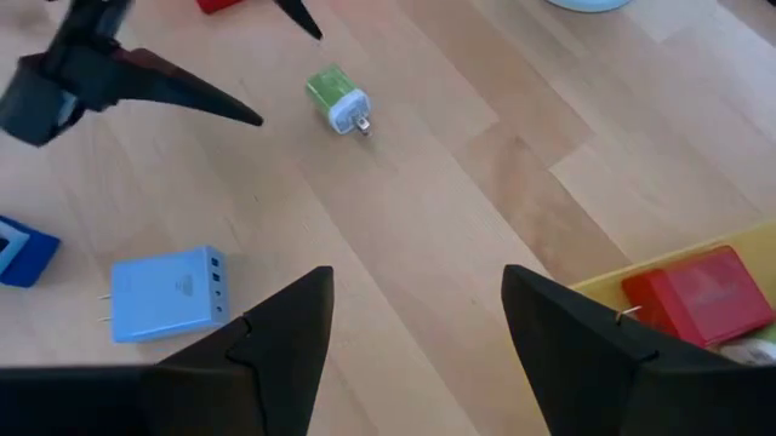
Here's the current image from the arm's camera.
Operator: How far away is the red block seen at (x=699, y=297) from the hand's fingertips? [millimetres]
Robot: About 191 millimetres.
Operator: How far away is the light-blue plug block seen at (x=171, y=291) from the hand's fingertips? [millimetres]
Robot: About 174 millimetres.
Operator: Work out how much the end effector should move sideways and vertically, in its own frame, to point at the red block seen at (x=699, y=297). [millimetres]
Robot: Right by 159 millimetres; down by 59 millimetres.
